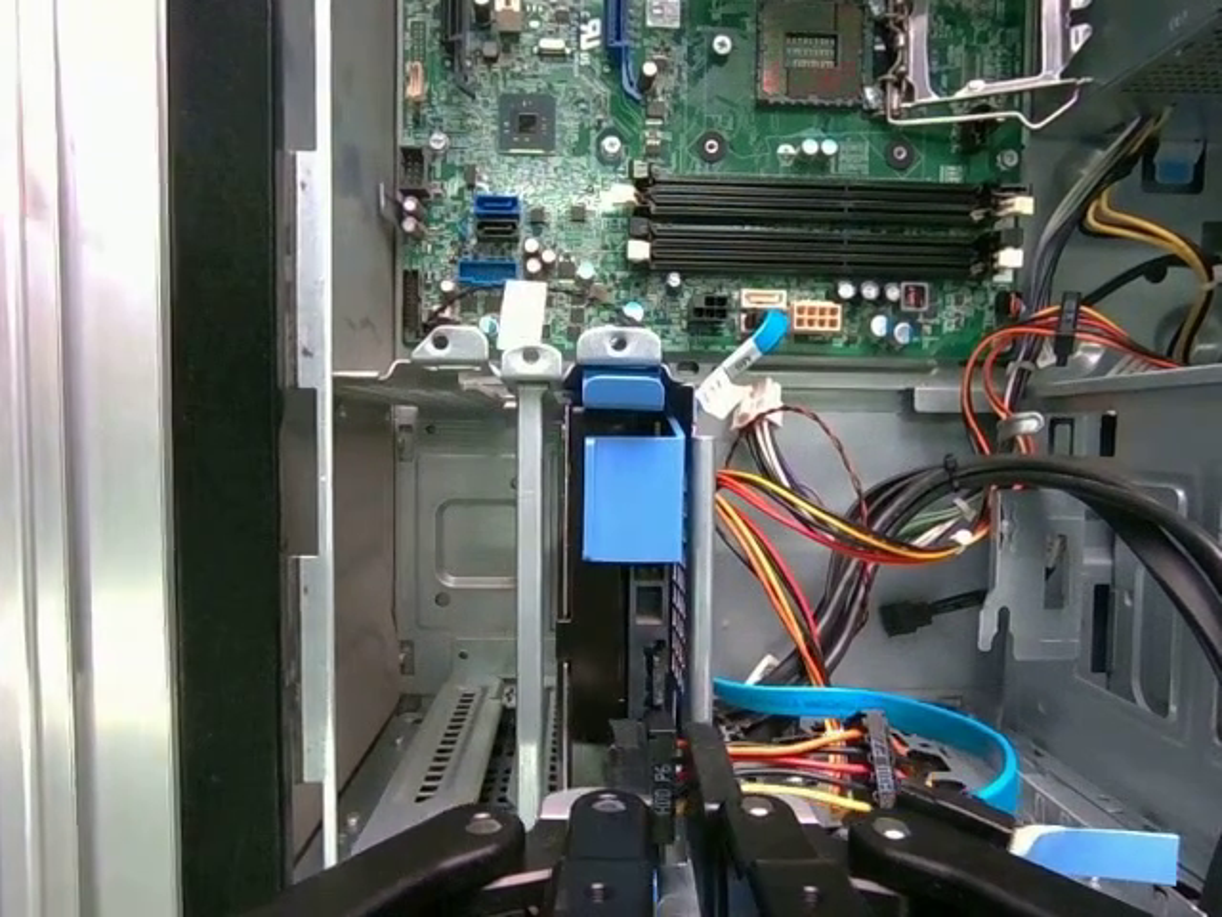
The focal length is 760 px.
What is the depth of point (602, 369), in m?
0.157
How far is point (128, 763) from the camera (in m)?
0.313
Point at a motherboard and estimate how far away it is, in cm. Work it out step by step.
Position in the image: (690, 163)
Opposite edges: (400, 173), (1015, 181)
Apparent size = sqrt((1015 - 400)**2 + (181 - 173)**2) = 615 px
True size ~ 24.0 cm
Distance = focal length * true size / apparent size = 760 * 24.0 / 615 = 29.7 cm
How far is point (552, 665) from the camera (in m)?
0.162
